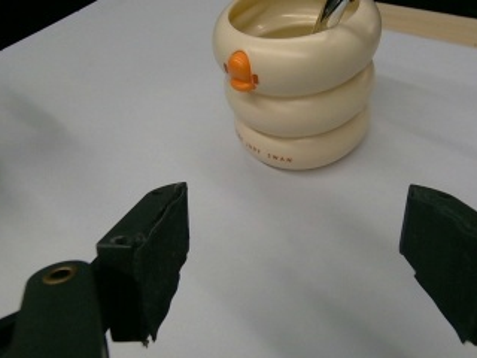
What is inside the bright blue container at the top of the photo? The container is cream, not blue.
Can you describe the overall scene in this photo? A pair of dark gripper fingers reaches in from the left and right over a plain, pale surface. Beyond them stands a rounded, ringed container with something poking out of its open top. The background is dark along the upper edges.
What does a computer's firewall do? A firewall monitors network traffic and blocks connections that its rules don't allow.
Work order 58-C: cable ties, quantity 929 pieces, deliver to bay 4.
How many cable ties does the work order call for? The work order calls for 929 pieces.
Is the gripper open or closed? It's open.
